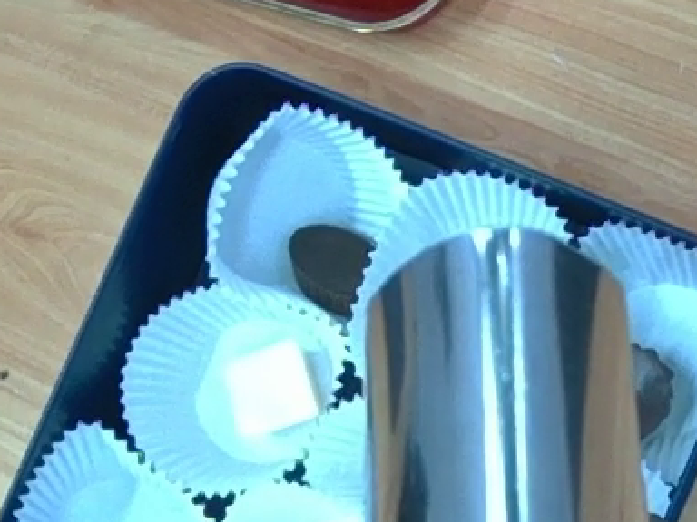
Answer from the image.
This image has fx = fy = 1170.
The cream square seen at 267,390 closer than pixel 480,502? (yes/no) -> no
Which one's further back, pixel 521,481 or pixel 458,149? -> pixel 458,149
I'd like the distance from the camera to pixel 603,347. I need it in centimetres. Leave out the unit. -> 11.5
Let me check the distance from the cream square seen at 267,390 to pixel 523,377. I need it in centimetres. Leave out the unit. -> 27.7
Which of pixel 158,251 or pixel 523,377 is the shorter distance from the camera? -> pixel 523,377
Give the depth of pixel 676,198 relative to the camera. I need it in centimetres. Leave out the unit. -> 37.5
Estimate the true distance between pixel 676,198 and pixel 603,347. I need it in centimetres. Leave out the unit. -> 27.3
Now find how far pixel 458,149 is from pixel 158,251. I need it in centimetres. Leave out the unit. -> 10.0
